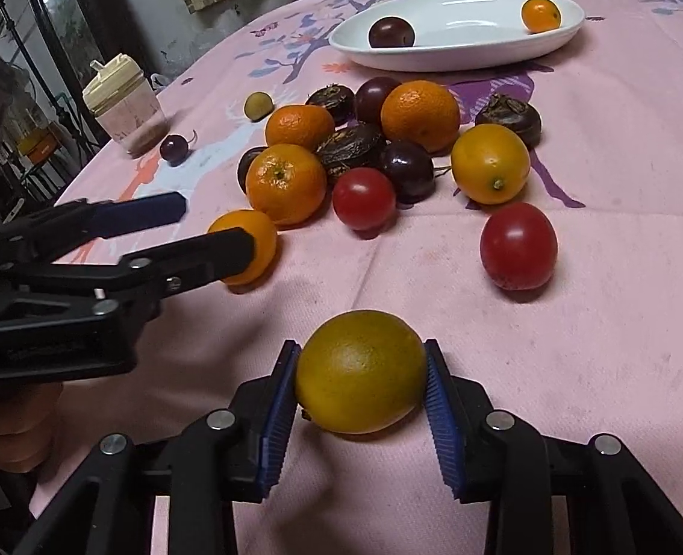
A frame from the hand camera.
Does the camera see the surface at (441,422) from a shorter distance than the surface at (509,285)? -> Yep
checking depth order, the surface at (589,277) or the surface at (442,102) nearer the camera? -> surface at (589,277)
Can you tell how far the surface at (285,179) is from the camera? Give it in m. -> 0.180
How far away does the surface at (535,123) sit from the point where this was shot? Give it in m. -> 0.167
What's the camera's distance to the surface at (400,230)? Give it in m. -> 0.170
